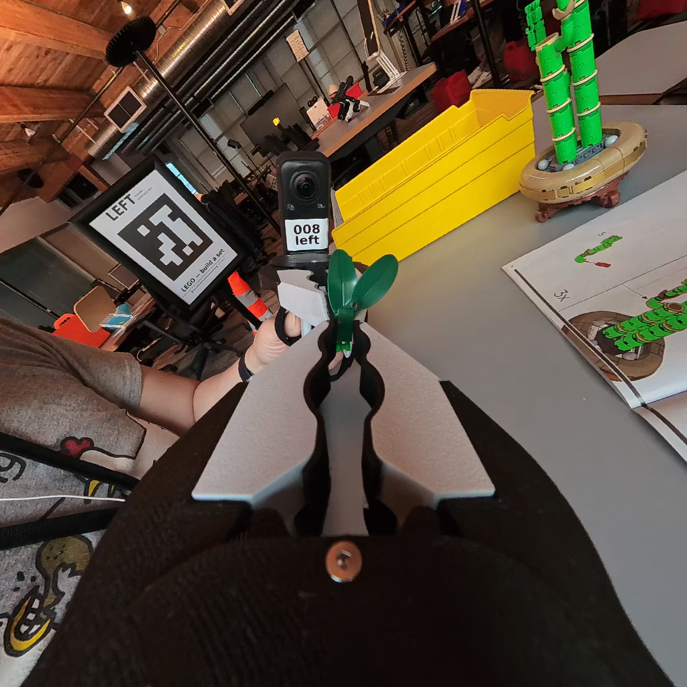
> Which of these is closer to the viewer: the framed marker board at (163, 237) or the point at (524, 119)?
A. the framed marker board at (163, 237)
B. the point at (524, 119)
B
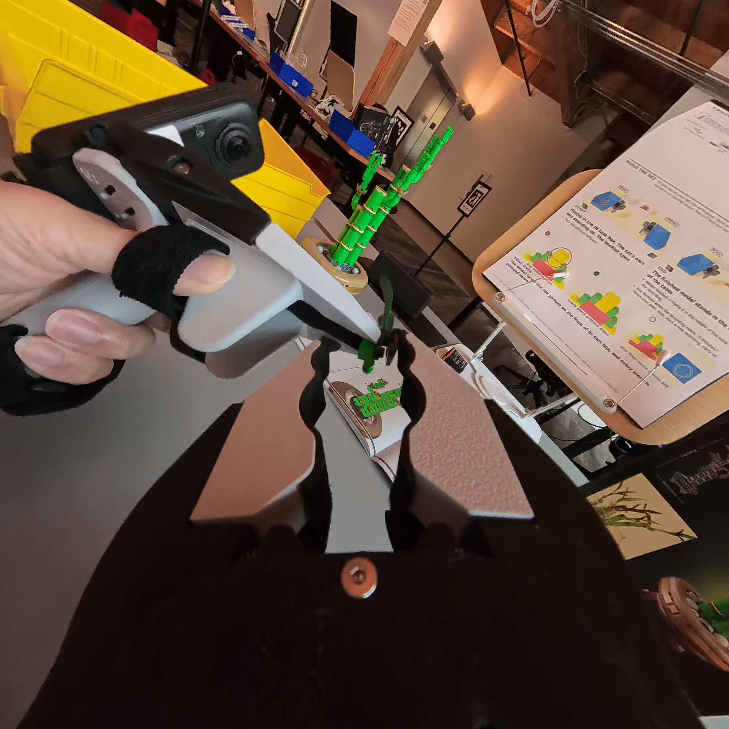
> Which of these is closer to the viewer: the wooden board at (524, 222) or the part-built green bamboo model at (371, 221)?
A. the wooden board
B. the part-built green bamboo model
B
